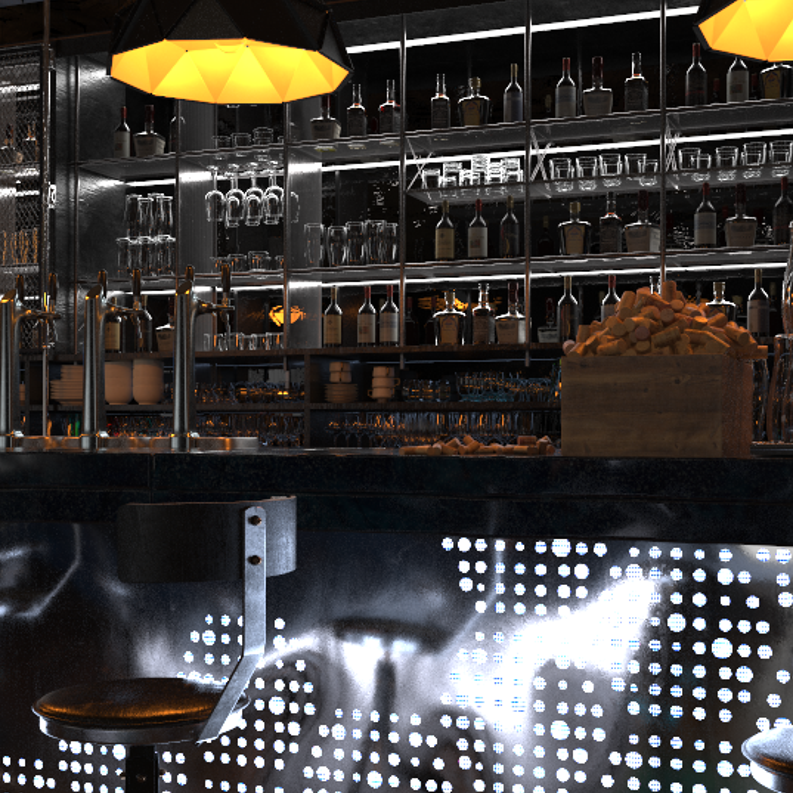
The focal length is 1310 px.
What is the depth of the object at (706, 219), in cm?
536.9
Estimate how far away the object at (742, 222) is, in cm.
529.7
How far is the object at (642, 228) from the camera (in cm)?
544.4
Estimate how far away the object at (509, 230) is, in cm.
567.5
